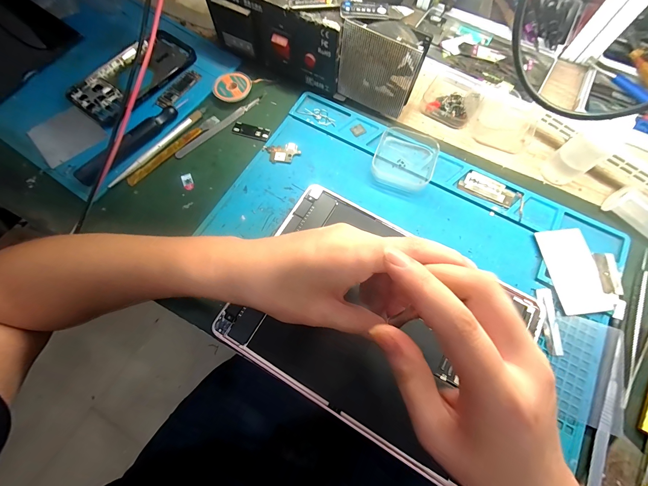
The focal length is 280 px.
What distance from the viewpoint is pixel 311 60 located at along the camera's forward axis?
0.301 m

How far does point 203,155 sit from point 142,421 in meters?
1.042

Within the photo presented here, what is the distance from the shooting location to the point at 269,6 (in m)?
0.274

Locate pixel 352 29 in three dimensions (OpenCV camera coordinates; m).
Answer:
(0.026, -0.200, 0.263)

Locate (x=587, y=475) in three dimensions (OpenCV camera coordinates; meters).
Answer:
(0.202, 0.179, 0.215)

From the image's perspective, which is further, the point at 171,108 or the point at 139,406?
the point at 139,406

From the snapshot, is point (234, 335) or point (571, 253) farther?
point (571, 253)

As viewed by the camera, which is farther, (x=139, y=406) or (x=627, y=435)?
(x=139, y=406)

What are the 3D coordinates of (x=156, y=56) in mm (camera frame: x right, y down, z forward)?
(-210, -234, 351)

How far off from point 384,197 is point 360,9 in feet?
0.572

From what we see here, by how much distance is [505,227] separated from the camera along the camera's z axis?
286 mm

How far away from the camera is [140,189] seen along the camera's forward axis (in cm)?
30.1

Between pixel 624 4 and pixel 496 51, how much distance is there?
0.385ft

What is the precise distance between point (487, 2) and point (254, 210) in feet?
1.437

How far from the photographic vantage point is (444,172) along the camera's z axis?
0.994ft

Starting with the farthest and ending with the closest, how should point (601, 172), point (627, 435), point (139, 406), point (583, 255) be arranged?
point (139, 406), point (601, 172), point (583, 255), point (627, 435)

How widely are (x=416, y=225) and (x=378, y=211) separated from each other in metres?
0.041

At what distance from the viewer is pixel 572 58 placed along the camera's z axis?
0.357 meters

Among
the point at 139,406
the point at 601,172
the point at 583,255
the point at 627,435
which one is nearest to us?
the point at 627,435

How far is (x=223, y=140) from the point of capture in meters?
0.326

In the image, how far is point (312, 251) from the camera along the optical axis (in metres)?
0.174

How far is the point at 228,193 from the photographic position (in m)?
0.297

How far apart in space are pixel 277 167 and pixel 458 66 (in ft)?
0.897
